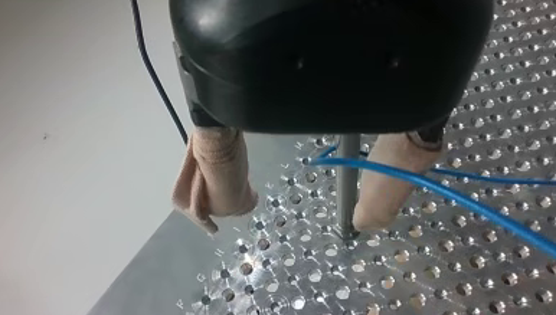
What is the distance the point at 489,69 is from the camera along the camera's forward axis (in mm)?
346

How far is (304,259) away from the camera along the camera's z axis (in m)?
0.28

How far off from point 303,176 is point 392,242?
0.255 feet

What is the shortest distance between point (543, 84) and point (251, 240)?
248 millimetres

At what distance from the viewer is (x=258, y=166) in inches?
12.78

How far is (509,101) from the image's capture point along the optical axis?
12.98 inches

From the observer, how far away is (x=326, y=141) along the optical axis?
328mm

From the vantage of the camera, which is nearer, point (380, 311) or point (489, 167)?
point (380, 311)

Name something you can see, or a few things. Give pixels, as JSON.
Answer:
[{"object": "upright post", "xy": [346, 183]}]

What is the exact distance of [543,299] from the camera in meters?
0.25

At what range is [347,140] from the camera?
200 mm

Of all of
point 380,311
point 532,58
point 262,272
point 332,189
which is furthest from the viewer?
point 532,58

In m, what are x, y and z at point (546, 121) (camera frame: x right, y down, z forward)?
(0.193, -0.026, 0.315)

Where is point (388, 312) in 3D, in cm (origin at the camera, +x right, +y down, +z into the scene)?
(6.6, 9.3, 25.9)

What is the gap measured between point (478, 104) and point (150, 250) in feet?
0.86

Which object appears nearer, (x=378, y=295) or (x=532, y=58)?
(x=378, y=295)

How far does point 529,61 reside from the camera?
0.34 meters

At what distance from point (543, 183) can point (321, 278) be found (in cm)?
15.9
